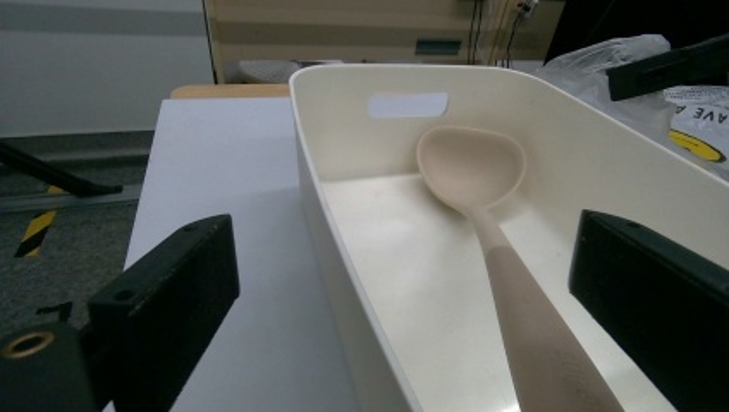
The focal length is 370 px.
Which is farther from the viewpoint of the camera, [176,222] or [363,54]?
[363,54]

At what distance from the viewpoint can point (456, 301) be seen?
9.05 inches

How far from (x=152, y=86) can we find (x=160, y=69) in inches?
2.86

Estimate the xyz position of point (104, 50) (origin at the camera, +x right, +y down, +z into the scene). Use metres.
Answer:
(-0.834, -0.498, 1.181)

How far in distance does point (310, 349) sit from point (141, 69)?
4.566ft

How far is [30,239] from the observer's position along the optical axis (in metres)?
1.013

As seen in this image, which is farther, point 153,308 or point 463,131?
point 463,131

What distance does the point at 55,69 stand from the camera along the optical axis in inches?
46.25

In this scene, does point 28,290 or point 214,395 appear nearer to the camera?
point 214,395

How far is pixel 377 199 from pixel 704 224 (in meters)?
0.199

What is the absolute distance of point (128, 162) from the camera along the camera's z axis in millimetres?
1335

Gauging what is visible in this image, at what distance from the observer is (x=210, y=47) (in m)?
1.290

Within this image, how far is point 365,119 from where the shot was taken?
294 mm

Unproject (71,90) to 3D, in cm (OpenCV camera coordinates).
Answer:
(-97.3, -38.6, 122.6)

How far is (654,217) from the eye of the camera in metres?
0.218

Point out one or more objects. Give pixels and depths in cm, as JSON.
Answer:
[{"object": "white tub", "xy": [344, 213], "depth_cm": 28.3}]

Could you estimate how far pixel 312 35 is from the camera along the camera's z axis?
1.399 meters

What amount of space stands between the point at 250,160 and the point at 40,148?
1433 millimetres
